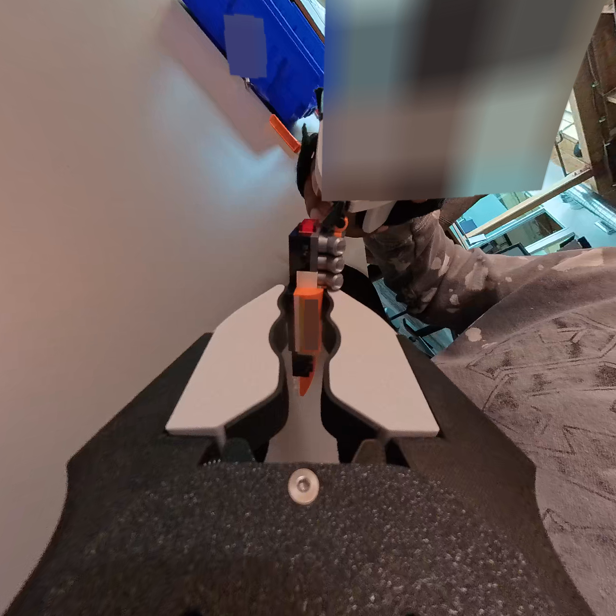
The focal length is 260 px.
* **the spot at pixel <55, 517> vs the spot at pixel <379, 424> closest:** the spot at pixel <379, 424>
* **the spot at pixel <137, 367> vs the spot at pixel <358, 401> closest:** the spot at pixel <358, 401>
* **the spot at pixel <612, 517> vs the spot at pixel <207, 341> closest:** the spot at pixel <207, 341>
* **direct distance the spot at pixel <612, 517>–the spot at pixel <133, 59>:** 56cm
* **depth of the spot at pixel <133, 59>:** 28cm
